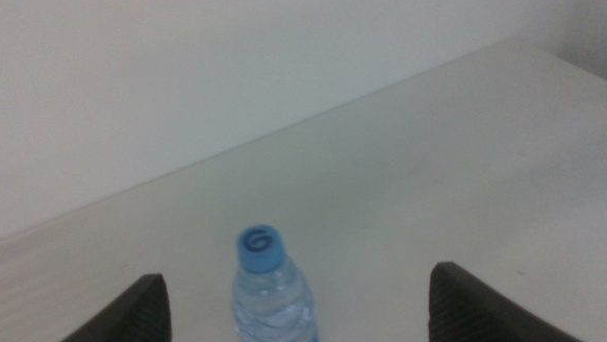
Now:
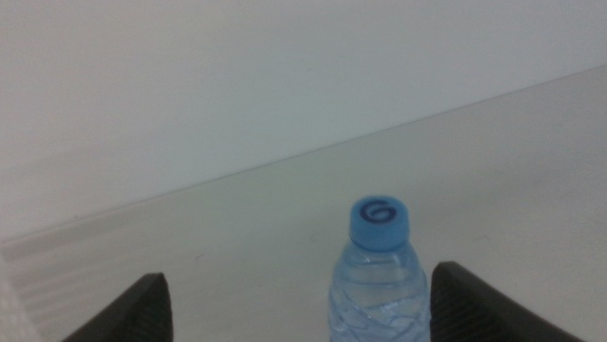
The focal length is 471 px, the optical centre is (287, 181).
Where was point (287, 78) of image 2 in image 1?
[192, 90]
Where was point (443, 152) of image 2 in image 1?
[340, 144]
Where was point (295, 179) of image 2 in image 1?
[209, 181]
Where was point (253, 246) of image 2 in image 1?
[173, 251]
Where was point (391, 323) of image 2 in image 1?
[280, 324]
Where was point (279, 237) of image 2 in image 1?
[197, 240]
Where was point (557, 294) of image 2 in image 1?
[428, 269]
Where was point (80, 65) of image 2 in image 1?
out of view
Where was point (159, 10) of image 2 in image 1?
[56, 41]
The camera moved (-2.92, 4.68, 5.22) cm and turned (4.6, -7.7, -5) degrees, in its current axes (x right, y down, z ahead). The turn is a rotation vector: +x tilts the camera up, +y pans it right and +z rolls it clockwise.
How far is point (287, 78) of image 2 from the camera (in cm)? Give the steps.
In image 1: (192, 90)
Lens distortion: small
Without the rotation = (192, 90) rotated by (-4.6, 7.7, 5) degrees = (264, 125)
Disparity in y = 125 − 78 = 47 px
Pixels from centre = 125 − 181 = -56 px
Depth = (focal length × move down − pixels from centre × move ahead) ÷ disparity = (471 × 4.68 − (-56) × 5.22) ÷ 47 = (2204.28 − (-292.32)) ÷ 47 = 2496.6 ÷ 47 = 53.1 cm
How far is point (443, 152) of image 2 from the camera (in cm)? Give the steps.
In image 1: (340, 144)
Lens distortion: small
Without the rotation = (340, 144) rotated by (-4.6, 7.7, 5) degrees = (407, 189)
Disparity in y = 189 − 152 = 37 px
Pixels from centre = 189 − 181 = 8 px
Depth = (focal length × move down − pixels from centre × move ahead) ÷ disparity = (471 × 4.68 − 8 × 5.22) ÷ 37 = (2204.28 − 41.76) ÷ 37 = 2162.52 ÷ 37 = 58.4 cm
